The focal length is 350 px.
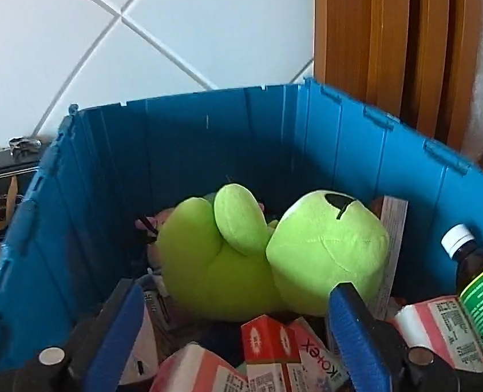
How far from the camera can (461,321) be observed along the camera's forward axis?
22.2cm

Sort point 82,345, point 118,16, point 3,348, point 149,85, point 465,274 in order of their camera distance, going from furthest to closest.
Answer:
1. point 149,85
2. point 118,16
3. point 465,274
4. point 3,348
5. point 82,345

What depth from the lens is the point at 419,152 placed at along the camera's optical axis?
33.2cm

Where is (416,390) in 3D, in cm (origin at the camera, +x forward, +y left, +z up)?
(6.4, -4.0, -4.4)

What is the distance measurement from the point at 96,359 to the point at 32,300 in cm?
14.6

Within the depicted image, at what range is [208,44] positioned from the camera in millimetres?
719

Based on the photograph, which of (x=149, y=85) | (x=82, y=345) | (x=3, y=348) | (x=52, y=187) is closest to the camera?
(x=82, y=345)

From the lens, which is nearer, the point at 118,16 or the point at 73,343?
the point at 73,343

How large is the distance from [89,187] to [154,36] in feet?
1.364

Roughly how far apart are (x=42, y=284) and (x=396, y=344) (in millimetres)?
216

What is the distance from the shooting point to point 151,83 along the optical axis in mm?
726

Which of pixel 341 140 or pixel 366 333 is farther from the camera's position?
pixel 341 140

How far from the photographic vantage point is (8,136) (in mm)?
675

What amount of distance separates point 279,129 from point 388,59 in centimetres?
33.9

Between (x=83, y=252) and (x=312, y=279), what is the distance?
0.734 feet

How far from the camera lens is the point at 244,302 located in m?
0.273

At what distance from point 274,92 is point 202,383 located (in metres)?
0.472

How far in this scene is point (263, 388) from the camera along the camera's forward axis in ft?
0.665

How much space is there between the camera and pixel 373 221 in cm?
23.7

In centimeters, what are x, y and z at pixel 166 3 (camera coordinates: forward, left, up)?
(64.8, 15.6, 40.5)

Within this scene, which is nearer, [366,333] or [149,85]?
[366,333]

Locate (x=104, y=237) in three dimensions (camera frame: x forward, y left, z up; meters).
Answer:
(0.432, 0.178, -0.055)

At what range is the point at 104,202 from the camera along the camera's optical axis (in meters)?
0.488
